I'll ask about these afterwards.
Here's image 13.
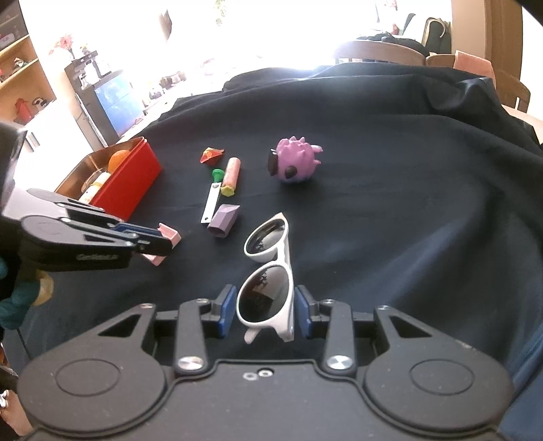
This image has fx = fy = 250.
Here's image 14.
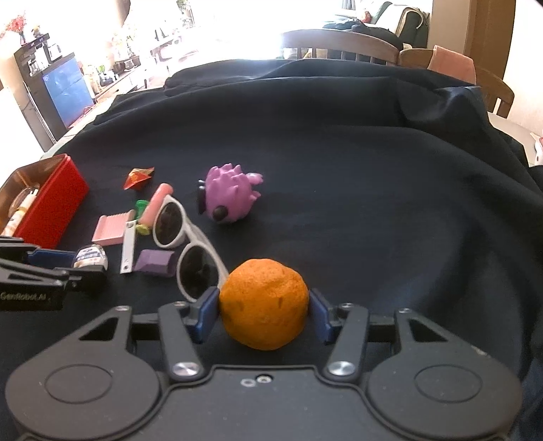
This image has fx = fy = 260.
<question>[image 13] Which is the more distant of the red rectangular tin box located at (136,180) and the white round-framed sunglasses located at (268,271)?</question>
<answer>The red rectangular tin box.</answer>
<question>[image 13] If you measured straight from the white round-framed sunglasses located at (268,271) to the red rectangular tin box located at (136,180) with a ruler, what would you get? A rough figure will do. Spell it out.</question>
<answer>Two hundred seventy-two millimetres.</answer>
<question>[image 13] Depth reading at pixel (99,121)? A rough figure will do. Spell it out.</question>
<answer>One thousand eight hundred seven millimetres.</answer>
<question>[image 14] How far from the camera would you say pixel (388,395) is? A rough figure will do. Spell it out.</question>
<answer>Forty-three millimetres.</answer>
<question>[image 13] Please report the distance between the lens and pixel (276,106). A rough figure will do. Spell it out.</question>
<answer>Three hundred sixty-nine millimetres.</answer>
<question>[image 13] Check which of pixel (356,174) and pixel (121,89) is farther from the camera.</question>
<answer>Pixel (121,89).</answer>
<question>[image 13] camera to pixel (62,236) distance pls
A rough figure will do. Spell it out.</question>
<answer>One hundred fifteen millimetres.</answer>
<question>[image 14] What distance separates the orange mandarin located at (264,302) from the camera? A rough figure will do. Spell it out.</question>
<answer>One hundred ten millimetres.</answer>
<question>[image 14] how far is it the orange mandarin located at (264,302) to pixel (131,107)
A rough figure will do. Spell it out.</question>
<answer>Five hundred seven millimetres.</answer>
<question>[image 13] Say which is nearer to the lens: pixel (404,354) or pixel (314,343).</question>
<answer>Pixel (404,354).</answer>
